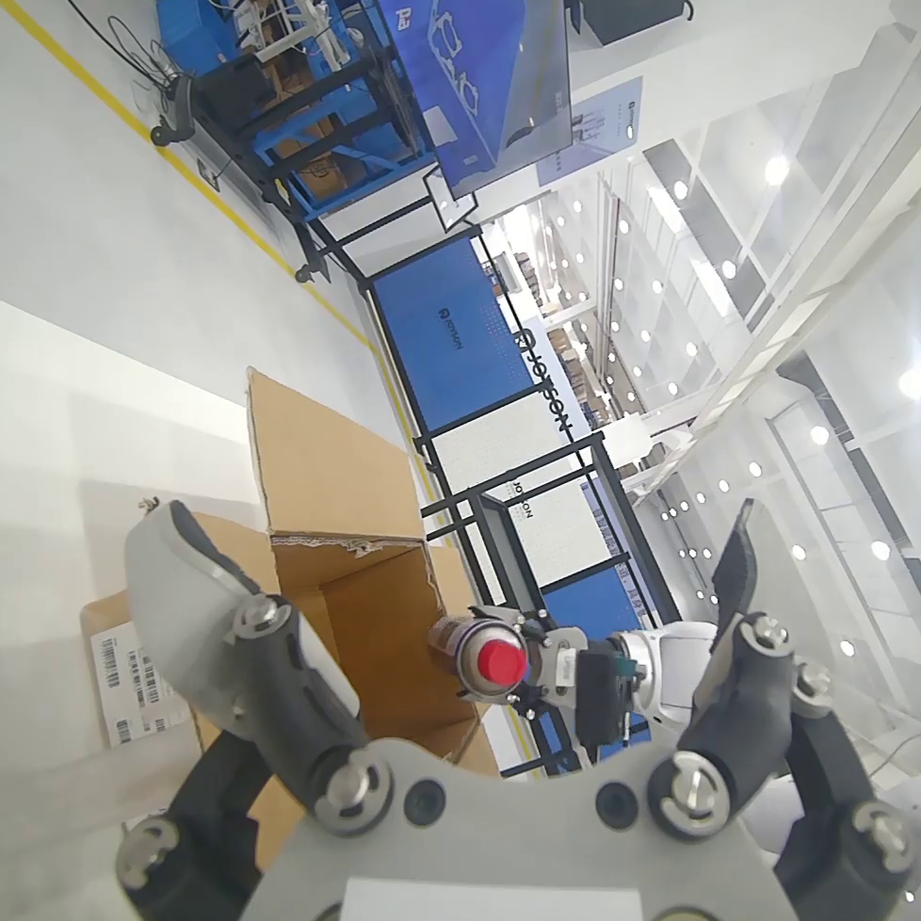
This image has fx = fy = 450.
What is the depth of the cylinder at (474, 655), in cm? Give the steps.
Actual span ≈ 6.2 cm
Edges: (457, 675), (504, 623)
Span in pixels = sqrt((504 - 457)^2 + (675 - 623)^2) = 70 px
Distance = focal length * actual span / span in pixels = 450 * 6.2 / 70 = 39.9 cm
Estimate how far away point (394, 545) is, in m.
0.522
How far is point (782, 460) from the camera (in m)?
5.593
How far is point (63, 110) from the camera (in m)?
1.226
